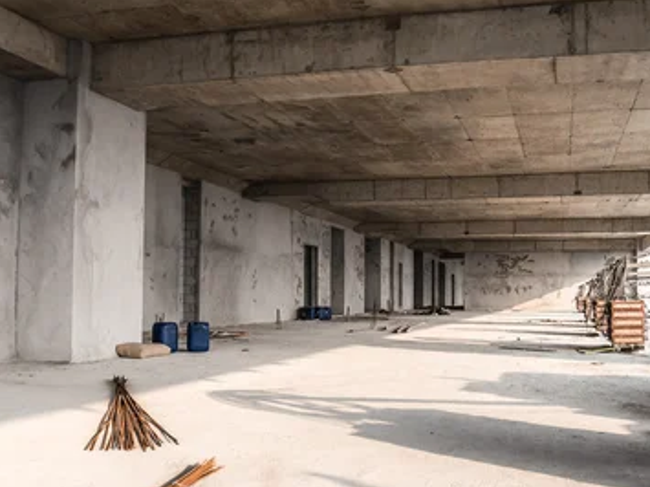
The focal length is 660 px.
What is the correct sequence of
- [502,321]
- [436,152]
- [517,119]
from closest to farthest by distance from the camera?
[517,119]
[436,152]
[502,321]

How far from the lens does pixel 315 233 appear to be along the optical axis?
86.1 ft

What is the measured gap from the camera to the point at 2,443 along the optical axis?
16.1 ft

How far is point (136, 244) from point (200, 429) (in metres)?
6.02

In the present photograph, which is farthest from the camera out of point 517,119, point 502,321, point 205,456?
point 502,321

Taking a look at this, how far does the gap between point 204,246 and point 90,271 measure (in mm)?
8328

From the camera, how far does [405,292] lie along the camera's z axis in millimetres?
38819

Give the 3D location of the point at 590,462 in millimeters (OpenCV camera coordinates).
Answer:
(1787, 1473, 4321)

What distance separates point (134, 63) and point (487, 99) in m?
5.73

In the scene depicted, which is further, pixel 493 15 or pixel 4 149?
pixel 4 149

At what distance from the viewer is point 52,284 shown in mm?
9770

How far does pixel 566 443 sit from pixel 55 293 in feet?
24.6

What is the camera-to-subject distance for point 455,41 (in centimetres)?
833

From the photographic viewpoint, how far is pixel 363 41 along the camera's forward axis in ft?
28.5

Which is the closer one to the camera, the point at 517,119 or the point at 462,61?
the point at 462,61

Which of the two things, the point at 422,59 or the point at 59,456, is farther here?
the point at 422,59

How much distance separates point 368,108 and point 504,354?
5097 mm

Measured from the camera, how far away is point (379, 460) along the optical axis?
14.4 feet

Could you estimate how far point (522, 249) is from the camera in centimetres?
3905

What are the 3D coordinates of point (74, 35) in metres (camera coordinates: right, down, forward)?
(-3.51, -2.92, 9.72)

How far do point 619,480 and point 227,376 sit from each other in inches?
220

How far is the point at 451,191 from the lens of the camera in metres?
18.8

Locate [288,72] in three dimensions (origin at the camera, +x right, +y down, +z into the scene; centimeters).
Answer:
(-47, -228, 897)
